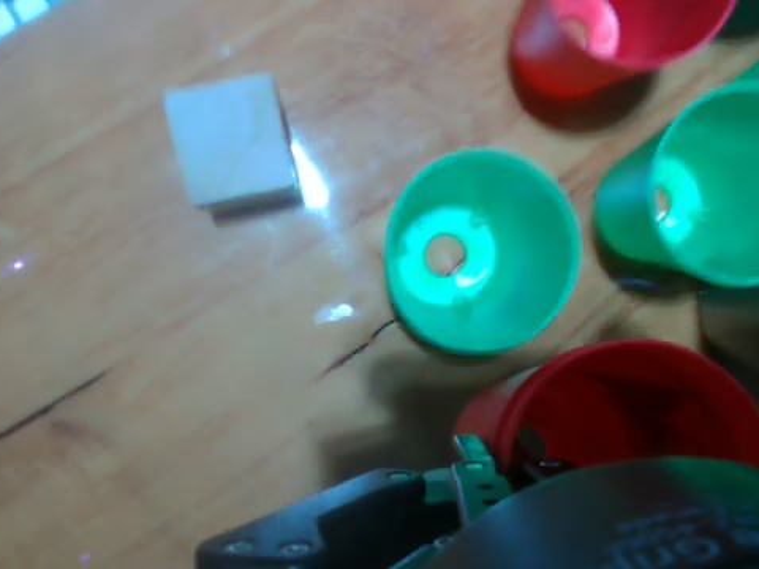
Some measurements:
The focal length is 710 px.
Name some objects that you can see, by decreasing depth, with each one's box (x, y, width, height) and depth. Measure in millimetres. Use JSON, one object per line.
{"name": "green cup", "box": [384, 149, 196, 207], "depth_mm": 345}
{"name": "wooden block", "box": [164, 74, 138, 139], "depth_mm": 308}

